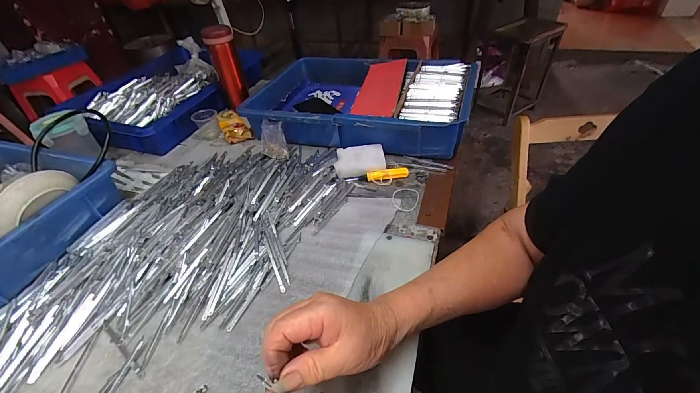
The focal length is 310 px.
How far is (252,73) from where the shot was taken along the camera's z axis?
0.846 meters

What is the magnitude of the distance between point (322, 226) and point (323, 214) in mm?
20

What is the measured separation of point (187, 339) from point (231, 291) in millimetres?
65

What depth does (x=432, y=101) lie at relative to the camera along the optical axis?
55.4cm

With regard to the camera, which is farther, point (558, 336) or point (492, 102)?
point (492, 102)

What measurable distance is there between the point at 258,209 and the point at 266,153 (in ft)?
0.529

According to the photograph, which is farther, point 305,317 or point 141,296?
point 141,296

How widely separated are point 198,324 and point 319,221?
0.642 ft

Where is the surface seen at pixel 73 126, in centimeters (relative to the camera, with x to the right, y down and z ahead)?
(-48.0, -12.2, 54.4)

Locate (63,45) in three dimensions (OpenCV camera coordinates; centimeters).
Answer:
(-132.7, -69.9, 145.1)

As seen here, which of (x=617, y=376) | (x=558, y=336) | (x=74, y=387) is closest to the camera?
(x=617, y=376)

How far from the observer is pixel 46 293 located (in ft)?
1.246

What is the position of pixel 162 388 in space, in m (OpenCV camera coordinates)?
(-0.187, 0.191, 0.312)

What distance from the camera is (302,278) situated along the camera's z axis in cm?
38.9

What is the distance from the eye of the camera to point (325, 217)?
46.0 cm

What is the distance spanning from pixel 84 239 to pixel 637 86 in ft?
7.577

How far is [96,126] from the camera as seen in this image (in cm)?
58.9

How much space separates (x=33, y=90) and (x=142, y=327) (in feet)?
5.844

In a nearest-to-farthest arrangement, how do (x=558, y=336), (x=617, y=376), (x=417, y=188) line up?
(x=617, y=376), (x=558, y=336), (x=417, y=188)

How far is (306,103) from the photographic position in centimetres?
72.0

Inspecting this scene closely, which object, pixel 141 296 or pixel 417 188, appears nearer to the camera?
pixel 141 296

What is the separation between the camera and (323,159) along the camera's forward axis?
0.562 m

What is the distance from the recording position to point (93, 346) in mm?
346
